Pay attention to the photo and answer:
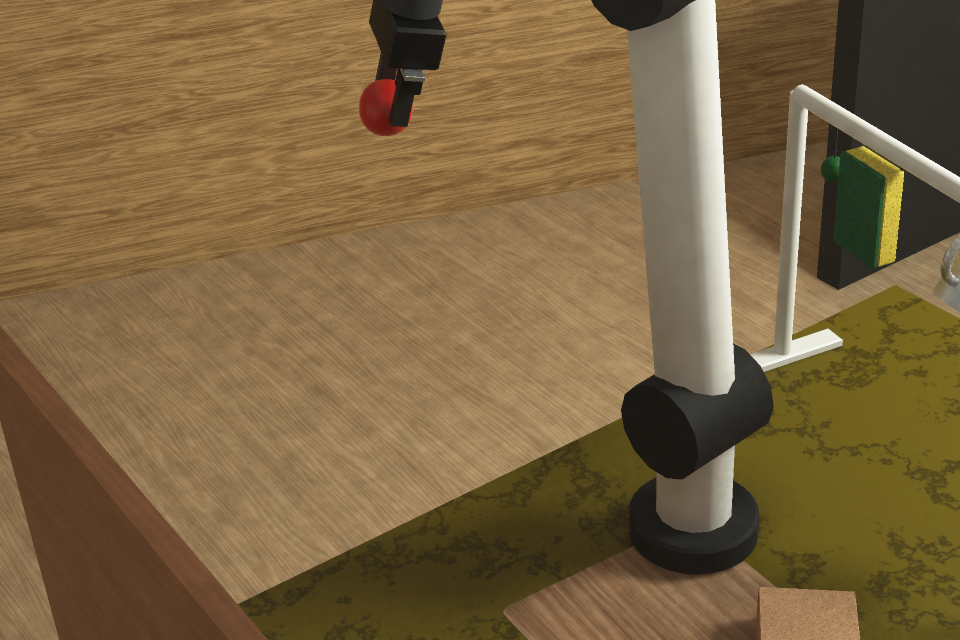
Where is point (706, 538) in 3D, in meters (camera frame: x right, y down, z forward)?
(0.232, 0.224, 1.587)

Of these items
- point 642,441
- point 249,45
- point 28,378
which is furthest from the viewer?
point 249,45

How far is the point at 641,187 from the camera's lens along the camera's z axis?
1437 mm

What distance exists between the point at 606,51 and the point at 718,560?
2.33 metres

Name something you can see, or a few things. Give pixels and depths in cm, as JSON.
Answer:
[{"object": "sponge", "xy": [868, 206], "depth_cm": 161.3}]

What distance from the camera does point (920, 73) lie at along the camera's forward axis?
3.28m

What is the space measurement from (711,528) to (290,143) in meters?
2.21

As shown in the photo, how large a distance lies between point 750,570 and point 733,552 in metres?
0.03

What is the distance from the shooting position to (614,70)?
376.3 cm

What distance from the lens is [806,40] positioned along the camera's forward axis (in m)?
3.88

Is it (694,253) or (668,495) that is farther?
(668,495)

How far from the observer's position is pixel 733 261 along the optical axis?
3.57m

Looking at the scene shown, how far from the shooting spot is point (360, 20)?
3.50m

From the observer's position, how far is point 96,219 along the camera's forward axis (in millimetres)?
3559

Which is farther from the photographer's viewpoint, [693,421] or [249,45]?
[249,45]

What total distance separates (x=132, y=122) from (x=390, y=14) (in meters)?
1.92

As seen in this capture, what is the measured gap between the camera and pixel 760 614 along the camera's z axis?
148.0cm

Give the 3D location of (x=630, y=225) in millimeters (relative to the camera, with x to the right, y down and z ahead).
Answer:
(364, -228, 3740)
